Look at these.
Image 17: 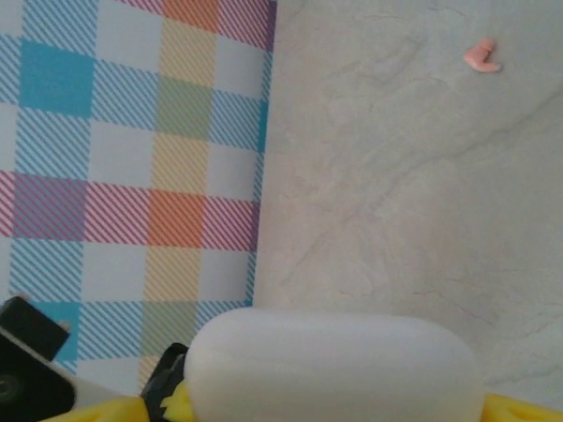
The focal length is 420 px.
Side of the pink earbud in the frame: right.
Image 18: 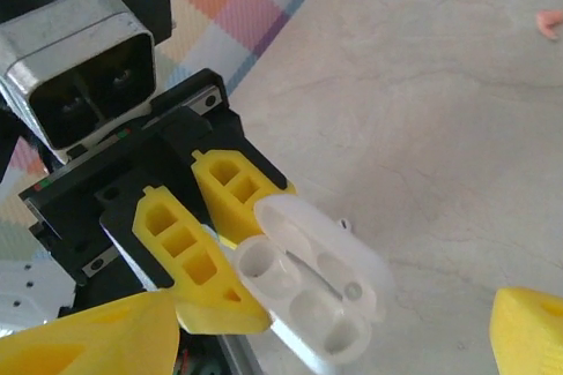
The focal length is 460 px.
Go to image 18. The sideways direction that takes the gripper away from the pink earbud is left.
